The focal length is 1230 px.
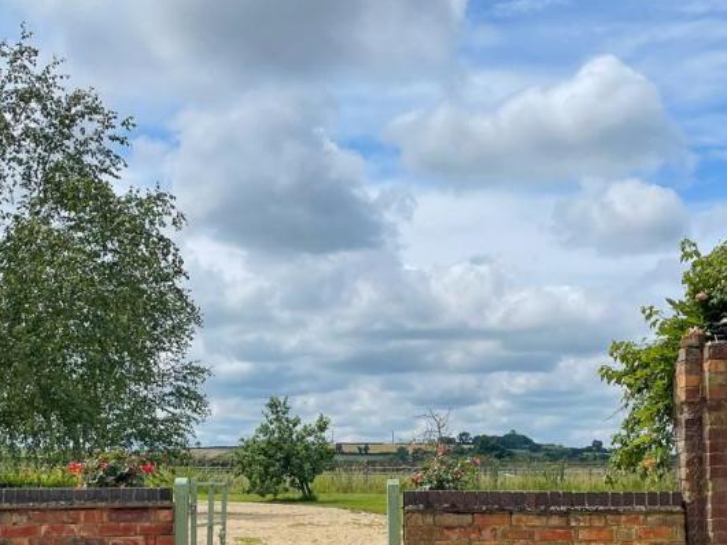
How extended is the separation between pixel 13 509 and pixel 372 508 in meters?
19.6

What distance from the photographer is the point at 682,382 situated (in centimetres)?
787

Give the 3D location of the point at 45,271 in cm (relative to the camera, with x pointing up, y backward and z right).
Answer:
(1, -1302, -337)

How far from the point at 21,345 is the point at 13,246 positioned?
1110 millimetres

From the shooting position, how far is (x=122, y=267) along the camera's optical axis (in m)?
13.9

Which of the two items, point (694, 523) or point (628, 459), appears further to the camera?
point (628, 459)

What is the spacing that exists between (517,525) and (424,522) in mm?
572

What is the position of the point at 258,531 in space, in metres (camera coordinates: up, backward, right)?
(-4.06, -19.14, -1.65)

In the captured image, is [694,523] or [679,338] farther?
[679,338]

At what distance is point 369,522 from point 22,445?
29.2 ft

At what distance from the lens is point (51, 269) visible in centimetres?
1311

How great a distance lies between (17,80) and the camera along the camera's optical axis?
13.8m

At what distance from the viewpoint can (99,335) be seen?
43.7 ft

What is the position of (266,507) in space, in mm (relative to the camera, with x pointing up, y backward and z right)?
(-5047, -26290, -2082)

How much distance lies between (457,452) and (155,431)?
26.0 ft

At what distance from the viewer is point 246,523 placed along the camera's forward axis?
20.9 metres

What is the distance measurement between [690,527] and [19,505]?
4.15m

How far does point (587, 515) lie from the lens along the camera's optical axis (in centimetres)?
757

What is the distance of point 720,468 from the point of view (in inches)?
304

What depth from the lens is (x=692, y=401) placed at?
783 cm
